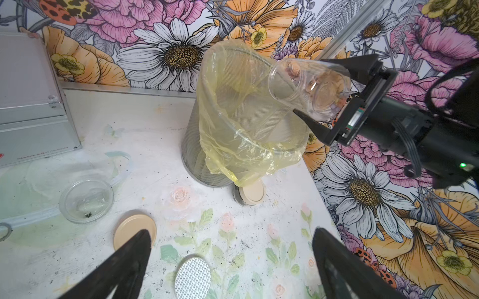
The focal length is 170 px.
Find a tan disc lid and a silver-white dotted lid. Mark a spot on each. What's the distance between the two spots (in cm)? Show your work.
Tan disc lid: pixel (251, 192), depth ≈ 46.7 cm
Silver-white dotted lid: pixel (193, 276), depth ≈ 37.4 cm
Offset across the image ≈ 20.5 cm
Depth offset = 46.7 - 37.4 = 9.3 cm
Straight-line distance = √(offset across the image² + depth offset²) = √(20.5² + 9.3²) = 22.5 cm
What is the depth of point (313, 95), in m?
0.262
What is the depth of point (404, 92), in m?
0.538
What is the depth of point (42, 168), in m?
0.347
